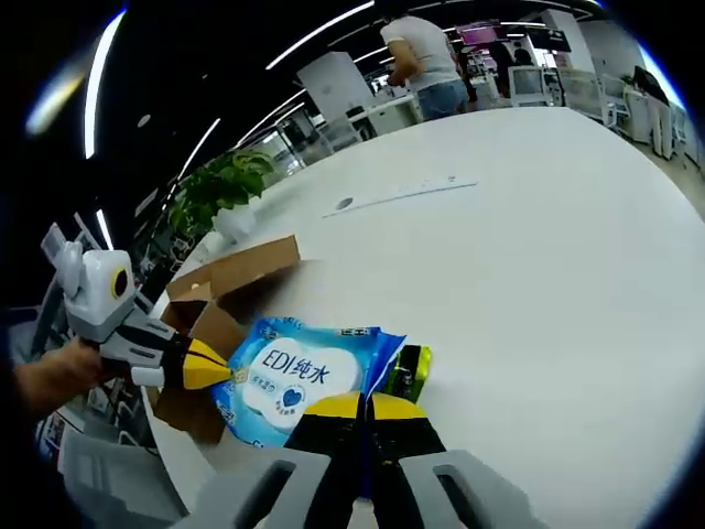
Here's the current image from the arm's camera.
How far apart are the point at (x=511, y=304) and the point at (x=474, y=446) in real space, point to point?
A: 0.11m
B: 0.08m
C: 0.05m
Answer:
A: 0.11m
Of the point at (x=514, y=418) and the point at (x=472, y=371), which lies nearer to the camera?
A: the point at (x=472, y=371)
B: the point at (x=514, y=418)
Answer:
B: the point at (x=514, y=418)
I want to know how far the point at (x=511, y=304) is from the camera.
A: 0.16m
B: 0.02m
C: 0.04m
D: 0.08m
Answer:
A: 0.16m
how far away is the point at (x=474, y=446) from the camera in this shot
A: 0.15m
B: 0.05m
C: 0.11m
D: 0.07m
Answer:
C: 0.11m
